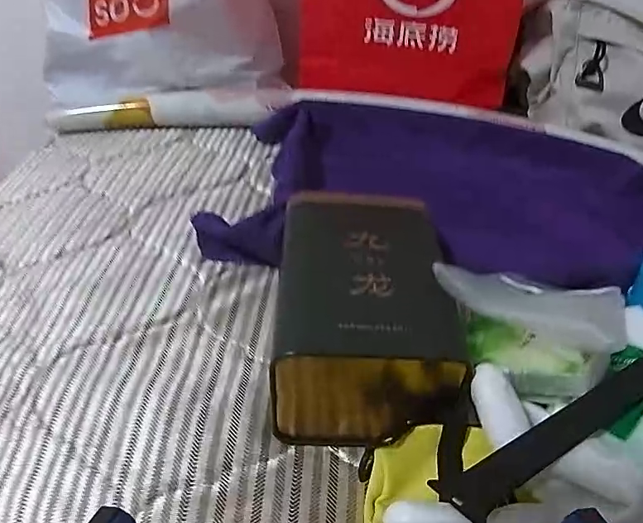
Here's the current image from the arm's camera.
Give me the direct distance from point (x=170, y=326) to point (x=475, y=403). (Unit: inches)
about 6.8 inches

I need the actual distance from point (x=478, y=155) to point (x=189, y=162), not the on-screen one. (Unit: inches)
about 10.3 inches

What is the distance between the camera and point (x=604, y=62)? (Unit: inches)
about 18.7 inches

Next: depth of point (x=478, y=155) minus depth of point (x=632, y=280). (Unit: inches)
about 6.3 inches

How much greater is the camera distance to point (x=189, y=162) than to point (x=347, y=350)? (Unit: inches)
about 9.7 inches

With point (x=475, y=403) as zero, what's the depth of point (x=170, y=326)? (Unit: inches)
about 3.5 inches

